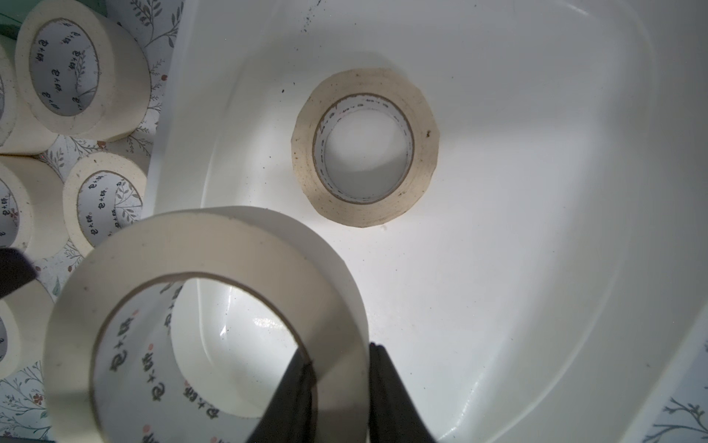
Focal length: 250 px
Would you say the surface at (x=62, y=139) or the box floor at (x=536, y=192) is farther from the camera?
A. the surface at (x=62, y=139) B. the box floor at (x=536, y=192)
A
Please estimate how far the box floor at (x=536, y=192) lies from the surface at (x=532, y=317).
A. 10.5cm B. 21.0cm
A
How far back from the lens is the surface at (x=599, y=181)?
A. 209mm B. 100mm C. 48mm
A
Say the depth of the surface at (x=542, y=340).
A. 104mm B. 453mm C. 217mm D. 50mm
C
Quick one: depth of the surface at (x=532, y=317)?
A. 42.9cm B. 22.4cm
B
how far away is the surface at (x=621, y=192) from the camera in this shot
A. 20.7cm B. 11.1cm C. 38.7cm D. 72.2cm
A
